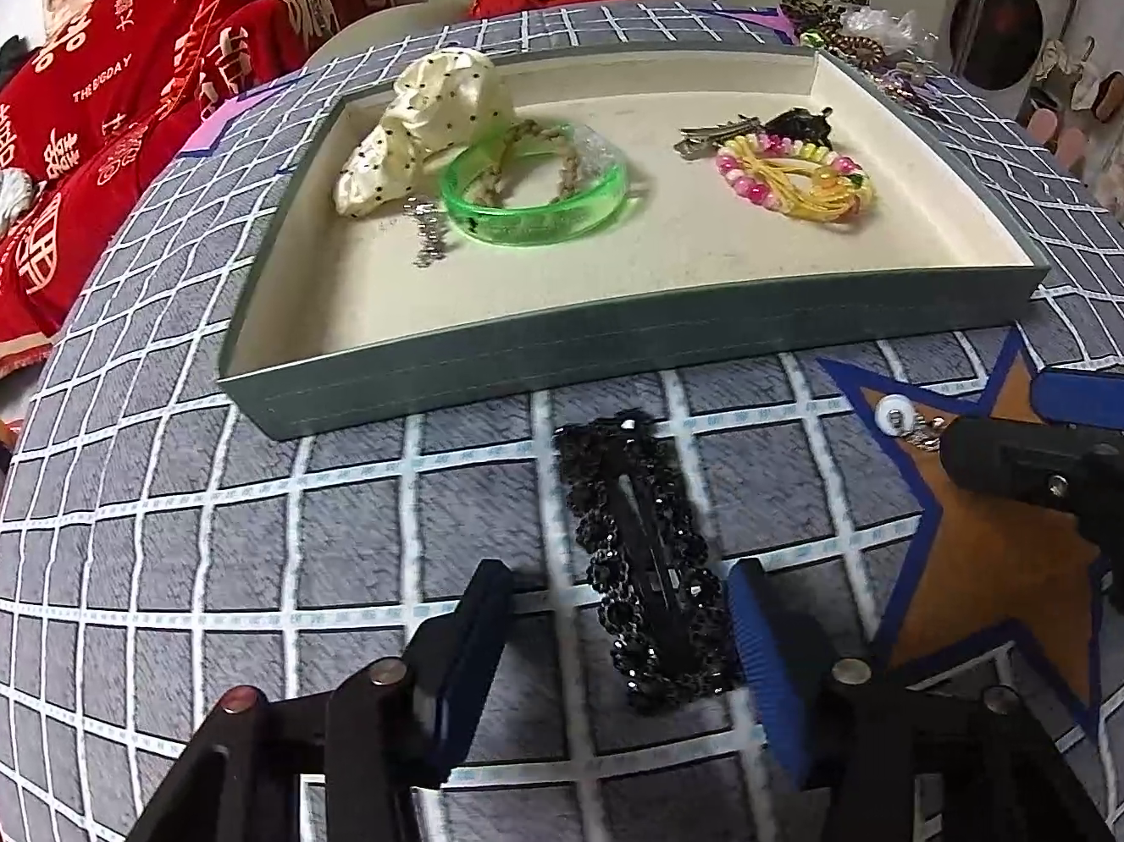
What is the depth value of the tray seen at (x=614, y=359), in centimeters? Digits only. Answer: 14.7
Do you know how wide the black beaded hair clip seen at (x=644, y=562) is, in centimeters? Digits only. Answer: 3.2
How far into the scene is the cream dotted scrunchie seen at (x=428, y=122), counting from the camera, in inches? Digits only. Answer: 6.5
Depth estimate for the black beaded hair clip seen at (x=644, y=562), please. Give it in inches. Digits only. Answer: 5.0
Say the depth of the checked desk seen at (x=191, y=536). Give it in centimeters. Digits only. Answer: 12.9
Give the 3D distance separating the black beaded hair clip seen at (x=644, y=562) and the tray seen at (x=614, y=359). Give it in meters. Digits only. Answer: 0.058
